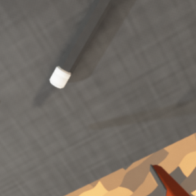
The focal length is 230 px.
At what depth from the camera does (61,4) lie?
0.410ft

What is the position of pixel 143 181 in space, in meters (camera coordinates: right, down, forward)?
(0.032, 0.059, 0.176)

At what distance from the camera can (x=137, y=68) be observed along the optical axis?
143 mm

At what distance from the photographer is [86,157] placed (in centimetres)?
16.1

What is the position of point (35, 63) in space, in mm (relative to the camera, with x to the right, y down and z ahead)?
(-37, -21, 134)

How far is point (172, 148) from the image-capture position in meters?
0.169

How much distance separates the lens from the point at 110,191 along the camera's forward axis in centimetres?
17.5

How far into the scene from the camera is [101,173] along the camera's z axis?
0.166 metres

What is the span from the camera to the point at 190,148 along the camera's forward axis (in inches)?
6.72

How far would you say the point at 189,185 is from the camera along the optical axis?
18.1 centimetres

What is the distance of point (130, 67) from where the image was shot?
14.3cm
